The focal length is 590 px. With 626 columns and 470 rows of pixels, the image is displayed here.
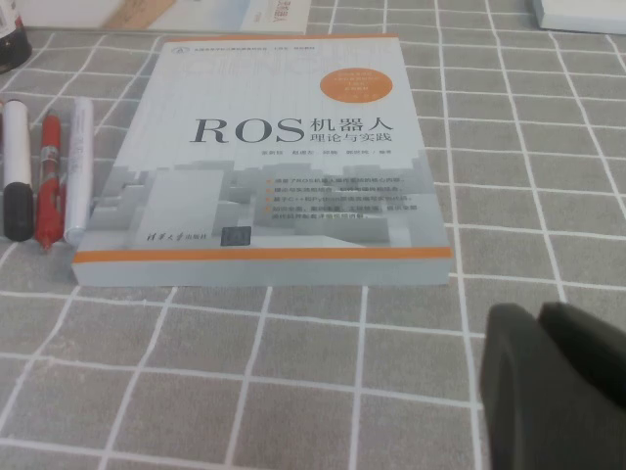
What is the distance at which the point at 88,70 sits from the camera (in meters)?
0.47

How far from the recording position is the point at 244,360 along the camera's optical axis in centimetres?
26.2

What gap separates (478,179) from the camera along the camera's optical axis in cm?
36.3

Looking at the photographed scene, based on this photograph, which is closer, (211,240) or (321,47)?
(211,240)

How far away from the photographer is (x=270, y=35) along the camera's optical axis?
0.52 meters

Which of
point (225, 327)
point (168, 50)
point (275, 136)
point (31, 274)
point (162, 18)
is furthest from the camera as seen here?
point (162, 18)

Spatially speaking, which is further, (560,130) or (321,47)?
(321,47)

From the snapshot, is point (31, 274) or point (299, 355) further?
point (31, 274)

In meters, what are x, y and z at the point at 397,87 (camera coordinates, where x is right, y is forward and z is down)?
(0.065, 0.417, -0.108)

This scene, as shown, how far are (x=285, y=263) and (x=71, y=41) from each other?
0.35 meters

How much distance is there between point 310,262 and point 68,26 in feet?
1.26

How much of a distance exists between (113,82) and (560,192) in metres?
0.33

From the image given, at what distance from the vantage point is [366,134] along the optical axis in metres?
0.37

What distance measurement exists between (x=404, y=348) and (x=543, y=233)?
0.381 ft

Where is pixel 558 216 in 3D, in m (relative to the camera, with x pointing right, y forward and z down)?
(0.142, 0.336, -0.014)

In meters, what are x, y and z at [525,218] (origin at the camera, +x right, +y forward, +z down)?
(0.124, 0.335, -0.013)

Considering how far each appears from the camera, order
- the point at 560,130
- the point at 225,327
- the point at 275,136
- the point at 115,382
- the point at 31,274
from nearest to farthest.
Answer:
the point at 115,382
the point at 225,327
the point at 31,274
the point at 275,136
the point at 560,130

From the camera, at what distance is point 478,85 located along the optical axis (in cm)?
45.3

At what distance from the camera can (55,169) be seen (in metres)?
0.36

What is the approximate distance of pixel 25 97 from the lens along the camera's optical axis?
0.44 m

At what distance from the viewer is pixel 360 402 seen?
0.25 meters

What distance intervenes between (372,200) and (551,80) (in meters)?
0.23

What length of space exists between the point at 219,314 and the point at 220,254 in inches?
1.18
